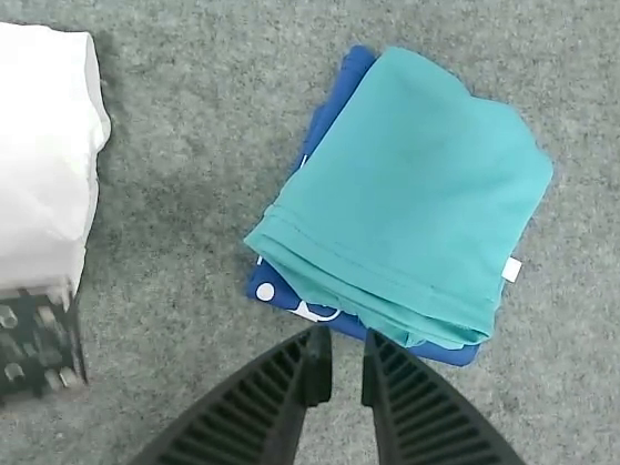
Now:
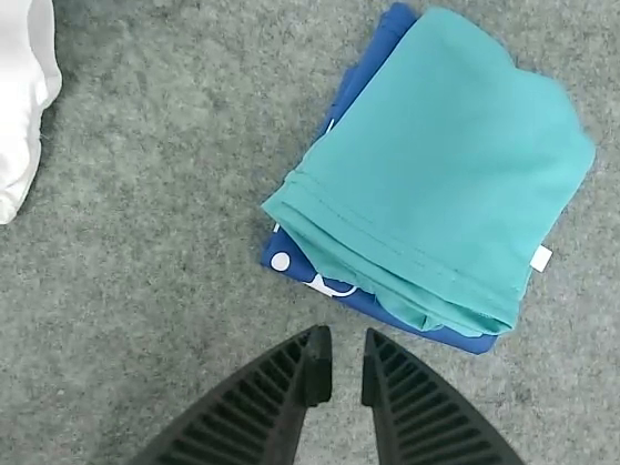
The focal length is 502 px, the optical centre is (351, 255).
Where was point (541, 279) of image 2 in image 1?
[517, 290]
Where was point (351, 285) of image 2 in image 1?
[334, 309]
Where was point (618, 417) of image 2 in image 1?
[605, 419]
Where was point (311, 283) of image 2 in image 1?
[296, 310]
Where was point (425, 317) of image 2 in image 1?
[407, 334]
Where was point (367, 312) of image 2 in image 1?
[352, 334]
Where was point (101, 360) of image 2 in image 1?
[98, 400]
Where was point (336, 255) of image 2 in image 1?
[318, 281]
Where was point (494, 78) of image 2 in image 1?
[451, 107]
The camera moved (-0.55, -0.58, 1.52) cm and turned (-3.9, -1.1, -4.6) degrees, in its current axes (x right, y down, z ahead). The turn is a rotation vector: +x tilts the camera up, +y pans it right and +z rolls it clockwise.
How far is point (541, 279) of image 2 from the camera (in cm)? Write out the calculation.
Same point in image 1: (517, 290)
Lens distortion: small
Corrected for the turn = (517, 290) rotated by (3.9, 1.1, 4.6) degrees = (525, 270)
Parallax in x = 525 - 541 = -16 px
Pixels from centre = 525 - 351 = 174 px
Depth = (focal length * move right - pixels from centre * move ahead) / parallax = (502 * (-0.55) - 174 * 1.52) / (-16) = (-276.1 - 264.48) / (-16) = -540.58 / (-16) = 33.8 cm
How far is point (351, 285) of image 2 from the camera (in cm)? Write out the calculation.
Same point in image 1: (334, 309)
Lens distortion: small
Corrected for the turn = (334, 309) rotated by (3.9, 1.1, 4.6) degrees = (341, 274)
Parallax in y = 274 - 285 = -11 px
Pixels from centre = 274 - 255 = 19 px
Depth = (focal length * move down - pixels from centre * move ahead) / parallax = (502 * (-0.58) - 19 * 1.52) / (-11) = (-291.16 - 28.88) / (-11) = -320.04 / (-11) = 29.1 cm
